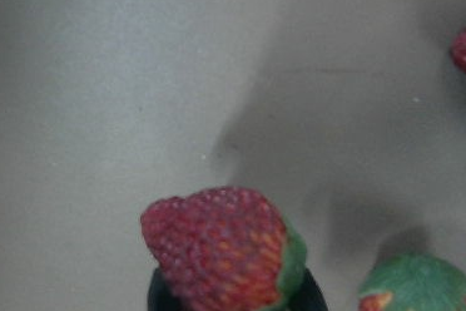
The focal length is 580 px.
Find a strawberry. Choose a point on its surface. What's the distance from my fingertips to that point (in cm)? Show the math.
Where the fingertips would meet: at (231, 304), depth: about 16.0 cm
Strawberry: at (228, 255), depth: about 12.0 cm
Ahead = object depth - fingertip depth = 12.0 - 16.0 = -4.0 cm
Right of the fingertips: about -0.4 cm
Down from the fingertips: about -2.5 cm
Total distance = sqrt(ahead^2 + right^2 + down^2) = sqrt((-4.0)^2 + (-0.4)^2 + (-2.5)^2) = 4.7 cm
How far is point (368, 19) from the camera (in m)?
0.15
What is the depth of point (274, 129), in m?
0.16
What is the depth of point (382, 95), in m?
0.16
